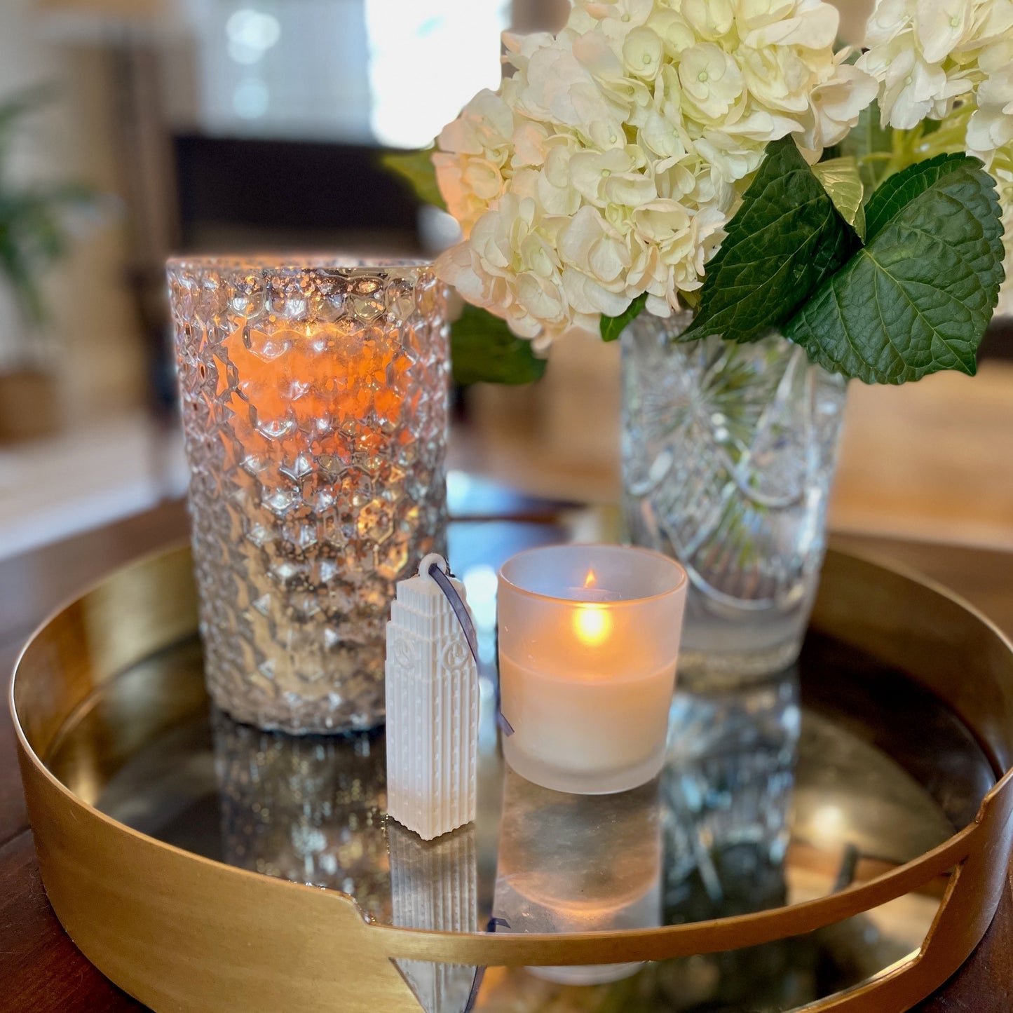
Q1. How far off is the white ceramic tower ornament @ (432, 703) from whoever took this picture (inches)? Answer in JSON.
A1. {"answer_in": 19.3}

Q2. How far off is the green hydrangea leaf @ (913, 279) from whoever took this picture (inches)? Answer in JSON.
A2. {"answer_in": 19.3}

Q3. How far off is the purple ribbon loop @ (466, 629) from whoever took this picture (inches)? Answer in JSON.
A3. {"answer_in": 19.2}

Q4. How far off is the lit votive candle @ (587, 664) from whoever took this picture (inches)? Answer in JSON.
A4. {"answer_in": 20.5}

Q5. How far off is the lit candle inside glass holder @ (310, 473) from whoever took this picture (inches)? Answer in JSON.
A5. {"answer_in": 21.7}

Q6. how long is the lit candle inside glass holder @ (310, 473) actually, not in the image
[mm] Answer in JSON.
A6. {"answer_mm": 175}

